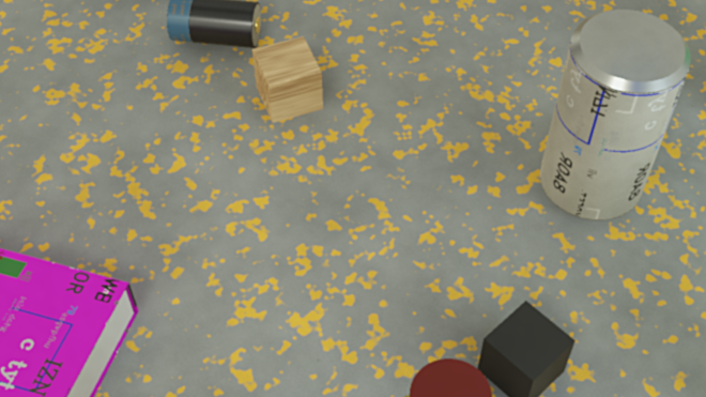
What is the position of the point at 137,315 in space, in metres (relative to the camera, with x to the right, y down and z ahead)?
(-0.125, 0.068, 0.560)

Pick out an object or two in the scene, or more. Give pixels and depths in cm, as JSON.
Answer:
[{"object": "can", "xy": [612, 111], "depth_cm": 52.1}, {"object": "battery", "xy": [214, 20], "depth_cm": 67.5}, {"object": "block", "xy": [288, 79], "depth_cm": 62.7}]

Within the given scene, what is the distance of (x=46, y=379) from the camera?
50.0cm

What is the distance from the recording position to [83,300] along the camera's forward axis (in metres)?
0.53

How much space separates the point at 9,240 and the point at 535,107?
0.35 metres

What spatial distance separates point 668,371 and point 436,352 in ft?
0.43

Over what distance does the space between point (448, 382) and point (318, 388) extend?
0.633 ft

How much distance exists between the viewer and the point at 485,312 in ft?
1.84

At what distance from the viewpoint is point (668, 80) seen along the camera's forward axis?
50.8 centimetres

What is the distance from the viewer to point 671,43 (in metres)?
0.52

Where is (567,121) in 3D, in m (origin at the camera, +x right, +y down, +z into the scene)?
(0.124, -0.045, 0.551)

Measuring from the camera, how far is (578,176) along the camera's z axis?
571 mm

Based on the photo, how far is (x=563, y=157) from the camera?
1.876 feet

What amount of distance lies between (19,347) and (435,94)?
320 millimetres

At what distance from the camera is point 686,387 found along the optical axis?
20.84 inches
